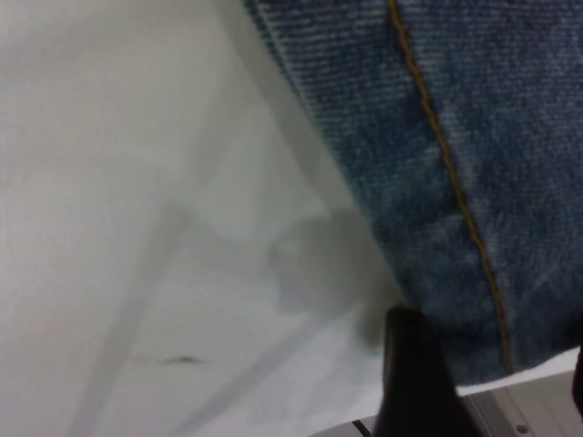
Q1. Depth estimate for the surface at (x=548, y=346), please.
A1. 126mm

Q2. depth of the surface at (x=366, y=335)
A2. 131mm

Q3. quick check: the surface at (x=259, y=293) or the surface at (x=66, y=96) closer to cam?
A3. the surface at (x=66, y=96)

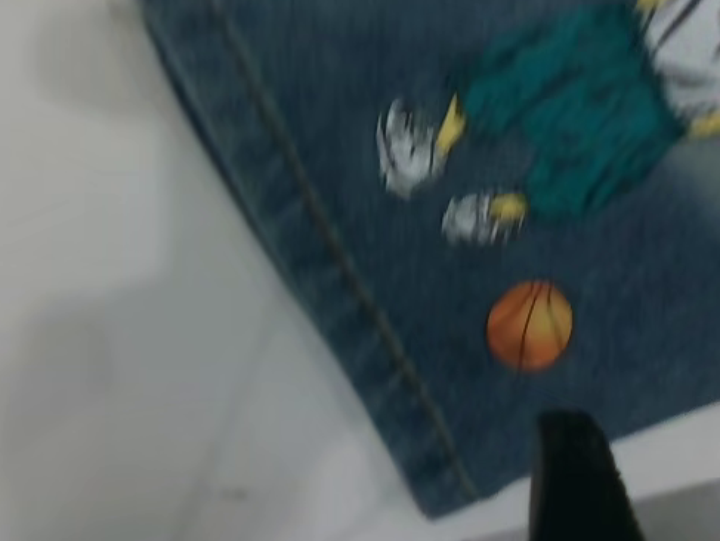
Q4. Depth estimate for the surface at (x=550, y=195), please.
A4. 273mm

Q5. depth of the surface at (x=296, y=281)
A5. 263mm

